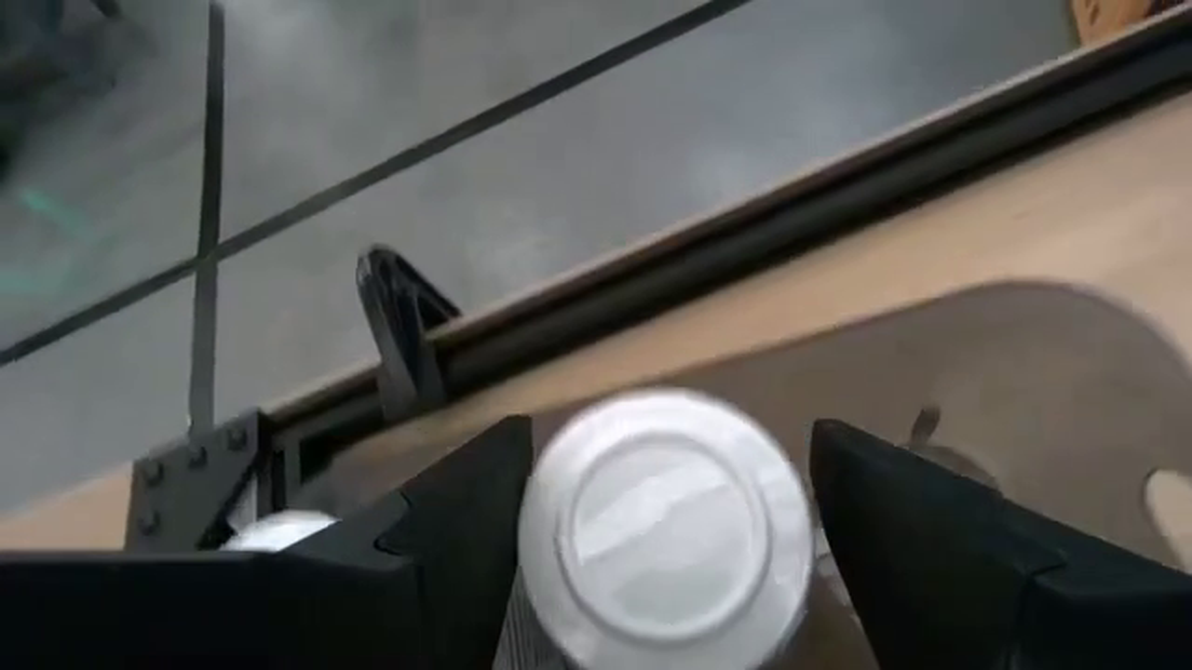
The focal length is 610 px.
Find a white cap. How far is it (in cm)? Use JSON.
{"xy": [663, 533], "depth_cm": 8.6}
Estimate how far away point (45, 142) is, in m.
2.38
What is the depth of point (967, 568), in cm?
6.5
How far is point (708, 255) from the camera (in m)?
0.23
